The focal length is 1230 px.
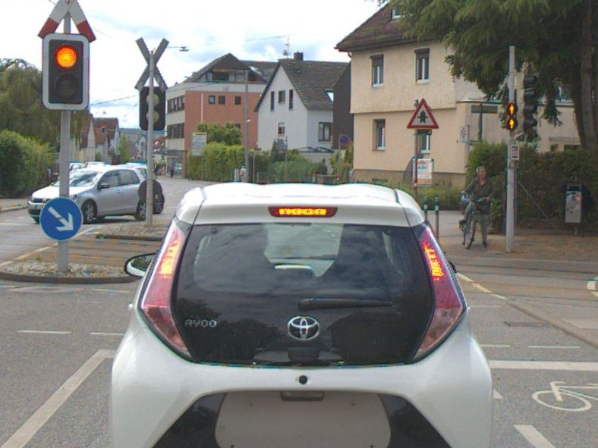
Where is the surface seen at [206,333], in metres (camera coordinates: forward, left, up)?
(4.96, 0.38, -0.42)

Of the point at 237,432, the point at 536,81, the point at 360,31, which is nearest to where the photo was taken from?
the point at 237,432

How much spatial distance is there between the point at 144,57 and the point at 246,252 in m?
24.9

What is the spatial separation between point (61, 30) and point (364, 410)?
12714mm

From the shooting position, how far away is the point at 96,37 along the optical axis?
17.3 m

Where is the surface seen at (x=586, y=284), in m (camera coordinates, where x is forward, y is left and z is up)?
(19.66, -4.61, -0.92)

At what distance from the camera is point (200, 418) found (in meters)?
4.94

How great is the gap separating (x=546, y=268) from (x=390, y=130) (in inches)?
1304

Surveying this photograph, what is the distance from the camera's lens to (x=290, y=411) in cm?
497

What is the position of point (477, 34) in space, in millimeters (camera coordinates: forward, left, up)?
(25789, -3790, 3829)

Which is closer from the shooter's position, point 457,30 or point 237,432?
point 237,432

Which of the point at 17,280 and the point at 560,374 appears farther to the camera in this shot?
the point at 17,280

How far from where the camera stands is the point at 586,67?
92.1ft

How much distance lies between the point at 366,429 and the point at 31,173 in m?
55.0

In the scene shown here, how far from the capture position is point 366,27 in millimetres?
57464

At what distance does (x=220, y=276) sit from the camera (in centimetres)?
506

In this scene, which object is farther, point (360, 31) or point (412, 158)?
point (360, 31)

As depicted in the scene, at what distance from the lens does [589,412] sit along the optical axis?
8.19 metres

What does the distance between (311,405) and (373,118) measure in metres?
52.3

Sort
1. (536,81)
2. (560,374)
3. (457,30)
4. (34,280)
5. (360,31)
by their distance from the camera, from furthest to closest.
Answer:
(360,31)
(536,81)
(457,30)
(34,280)
(560,374)

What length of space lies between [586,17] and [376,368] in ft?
79.9

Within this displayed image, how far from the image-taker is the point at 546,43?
29345 mm

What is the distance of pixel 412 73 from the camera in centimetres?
5331
